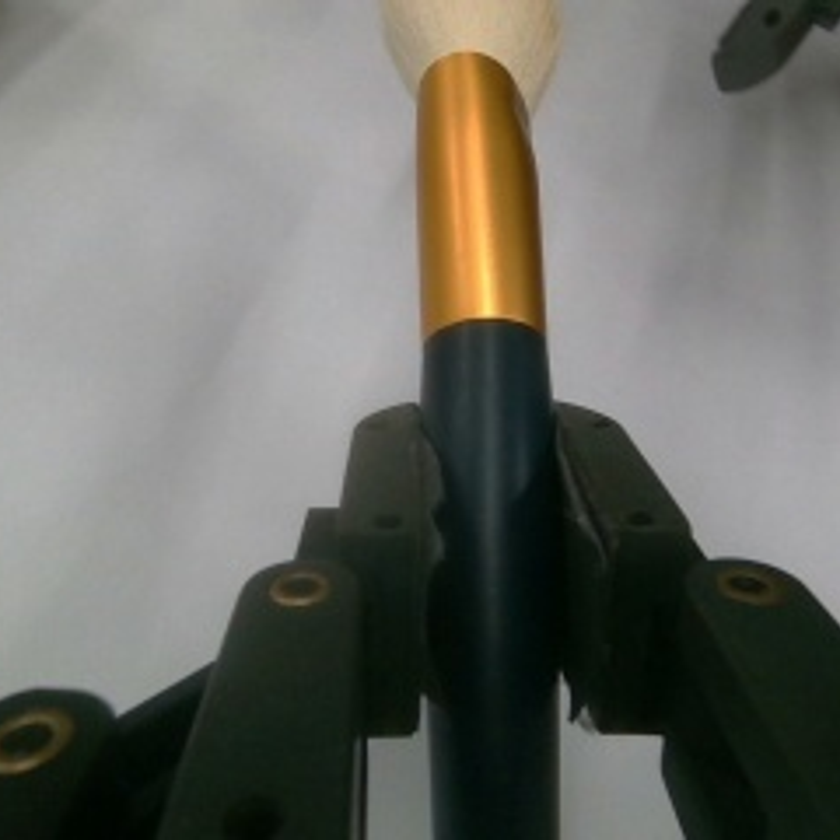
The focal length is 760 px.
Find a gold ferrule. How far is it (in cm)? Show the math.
Pixel: (477, 180)
Edge pixels: (421, 194), (537, 191)
Apparent size = √((537 − 421)² + (194 − 191)²) = 116 px
Physical size ≈ 1.5 cm
Distance = focal length × physical size / apparent size = 760 × 1.5 / 116 = 9.8 cm
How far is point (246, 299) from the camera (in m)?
0.187
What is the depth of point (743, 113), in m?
0.281
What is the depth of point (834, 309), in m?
0.236
